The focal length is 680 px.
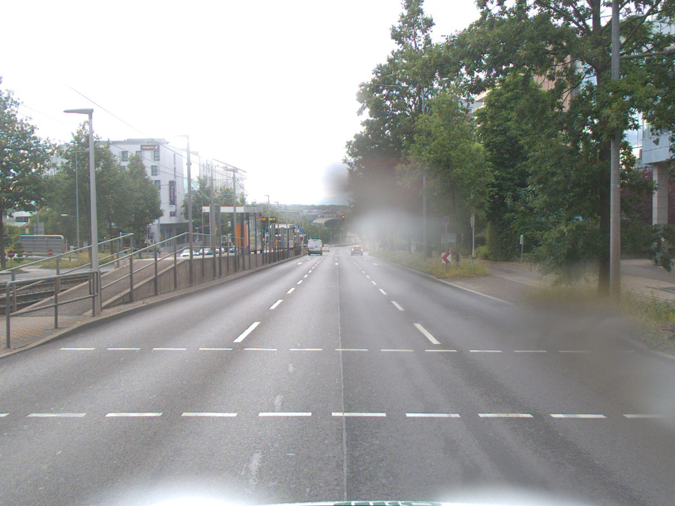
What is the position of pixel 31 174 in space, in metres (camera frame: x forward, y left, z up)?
(50.14, 22.36, 5.43)

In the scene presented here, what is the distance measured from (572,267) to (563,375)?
27.1 ft

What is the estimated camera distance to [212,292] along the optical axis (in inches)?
926

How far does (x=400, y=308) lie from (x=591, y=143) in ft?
23.1

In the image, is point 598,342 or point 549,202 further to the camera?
point 549,202

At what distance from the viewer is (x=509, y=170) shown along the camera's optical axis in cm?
4832

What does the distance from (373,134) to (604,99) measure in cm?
3143

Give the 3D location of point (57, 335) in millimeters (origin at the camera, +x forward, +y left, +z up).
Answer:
(11551, 4702, -1310)

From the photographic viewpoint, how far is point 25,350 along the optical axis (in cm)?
1032

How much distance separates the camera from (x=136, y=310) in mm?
15826

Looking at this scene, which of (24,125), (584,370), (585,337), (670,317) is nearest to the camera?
(584,370)

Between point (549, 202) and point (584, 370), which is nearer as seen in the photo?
point (584, 370)

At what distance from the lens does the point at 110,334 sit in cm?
1228

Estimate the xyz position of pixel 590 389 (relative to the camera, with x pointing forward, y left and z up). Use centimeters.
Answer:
(761, -284, -146)

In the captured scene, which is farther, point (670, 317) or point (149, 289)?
point (149, 289)

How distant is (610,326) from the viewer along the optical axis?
12592 mm

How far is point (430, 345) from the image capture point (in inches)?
433

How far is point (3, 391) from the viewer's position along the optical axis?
7.44m

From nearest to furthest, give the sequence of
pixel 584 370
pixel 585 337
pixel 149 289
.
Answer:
pixel 584 370, pixel 585 337, pixel 149 289

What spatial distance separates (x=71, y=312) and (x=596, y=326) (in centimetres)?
1098

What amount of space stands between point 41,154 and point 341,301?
43203 millimetres

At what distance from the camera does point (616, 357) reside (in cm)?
991

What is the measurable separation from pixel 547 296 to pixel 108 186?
6150cm
